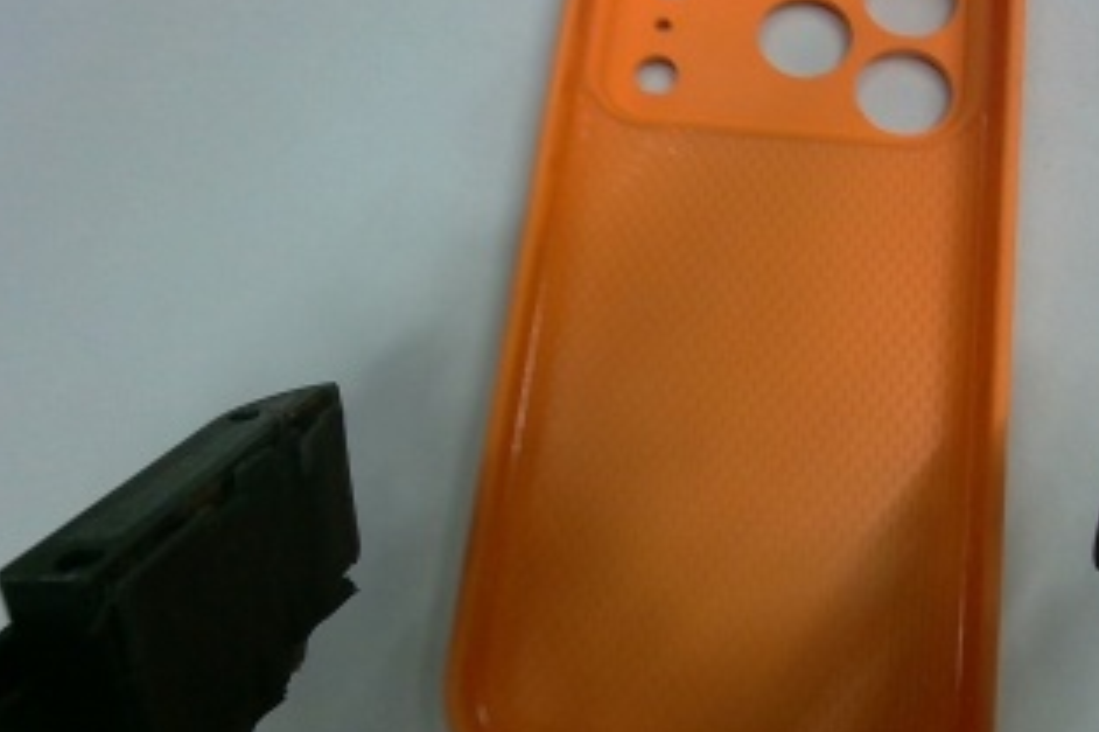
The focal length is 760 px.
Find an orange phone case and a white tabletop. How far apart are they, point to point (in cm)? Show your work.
Orange phone case: at (754, 404), depth ≈ 12.1 cm
White tabletop: at (176, 180), depth ≈ 14.0 cm
Difference across the image ≈ 11.3 cm
Depth difference = 14.0 - 12.1 = 1.9 cm
Total distance = √(difference across the image² + depth difference²) = √(11.3² + 1.9²) = 11.5 cm
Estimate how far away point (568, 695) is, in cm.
11.3
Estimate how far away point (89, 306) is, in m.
0.136
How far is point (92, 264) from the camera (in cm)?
13.8
